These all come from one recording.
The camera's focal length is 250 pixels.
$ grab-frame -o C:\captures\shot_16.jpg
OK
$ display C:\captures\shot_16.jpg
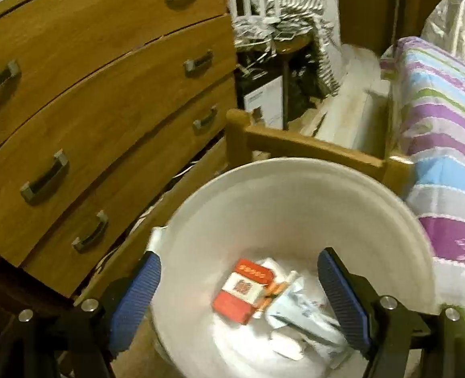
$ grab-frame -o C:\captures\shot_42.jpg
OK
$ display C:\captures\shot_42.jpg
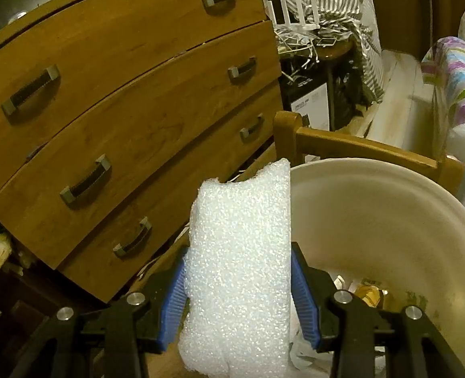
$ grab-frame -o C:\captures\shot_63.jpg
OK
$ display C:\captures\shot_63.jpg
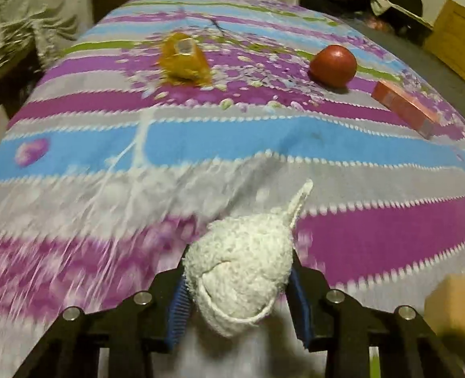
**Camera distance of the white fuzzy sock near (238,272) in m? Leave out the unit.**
0.083

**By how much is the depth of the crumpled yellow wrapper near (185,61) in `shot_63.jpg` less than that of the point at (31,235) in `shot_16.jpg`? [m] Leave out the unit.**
0.071

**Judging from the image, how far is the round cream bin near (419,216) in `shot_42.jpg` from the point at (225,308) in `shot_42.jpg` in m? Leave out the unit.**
0.212

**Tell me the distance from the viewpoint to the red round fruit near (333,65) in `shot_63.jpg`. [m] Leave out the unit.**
0.323

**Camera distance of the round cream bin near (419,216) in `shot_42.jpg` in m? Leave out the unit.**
0.190

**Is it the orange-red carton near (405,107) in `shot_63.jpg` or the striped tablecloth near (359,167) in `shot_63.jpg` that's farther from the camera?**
orange-red carton

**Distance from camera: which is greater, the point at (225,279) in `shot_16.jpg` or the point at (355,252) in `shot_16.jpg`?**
point at (225,279) in `shot_16.jpg`

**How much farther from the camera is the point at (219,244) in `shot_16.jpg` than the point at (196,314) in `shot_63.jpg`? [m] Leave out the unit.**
0.172

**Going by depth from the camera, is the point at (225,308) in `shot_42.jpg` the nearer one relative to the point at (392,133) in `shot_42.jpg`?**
Yes.

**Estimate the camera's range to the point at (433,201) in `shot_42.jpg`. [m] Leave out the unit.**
0.170

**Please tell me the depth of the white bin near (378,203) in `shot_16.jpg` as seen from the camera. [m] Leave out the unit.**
0.216

